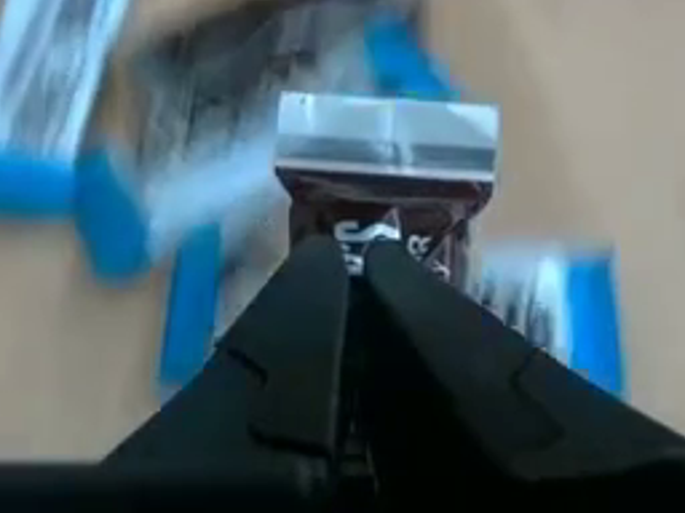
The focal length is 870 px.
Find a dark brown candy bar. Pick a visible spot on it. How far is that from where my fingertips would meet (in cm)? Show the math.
Where the fingertips would meet: pixel (370, 287), depth ~ 10.9 cm
Dark brown candy bar: pixel (386, 158), depth ~ 11.7 cm
Ahead = object depth - fingertip depth = 11.7 - 10.9 = 0.8 cm
Right of the fingertips ~ 0.3 cm
Down from the fingertips ~ -1.6 cm
Distance = sqrt(ahead**2 + right**2 + down**2) = sqrt(0.8**2 + 0.3**2 + (-1.6)**2) = 1.8 cm
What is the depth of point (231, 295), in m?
0.17
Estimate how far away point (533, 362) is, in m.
0.07
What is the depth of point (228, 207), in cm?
18.7
